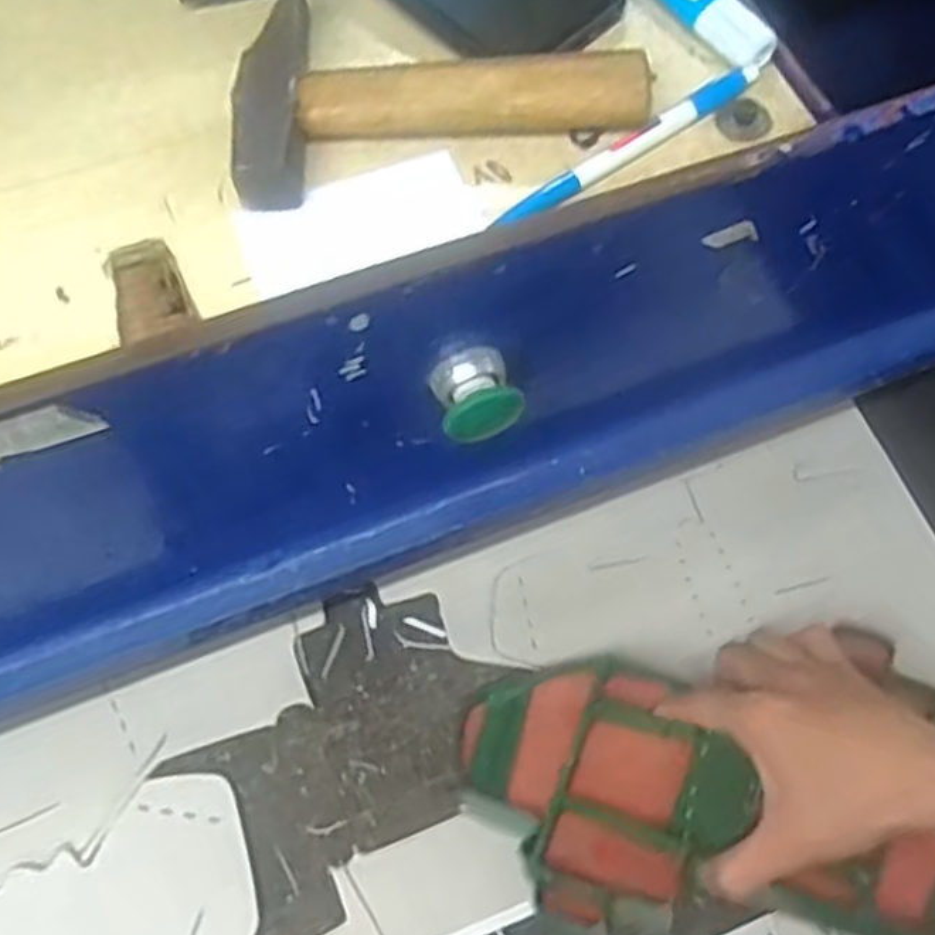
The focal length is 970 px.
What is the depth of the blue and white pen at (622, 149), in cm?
39.8
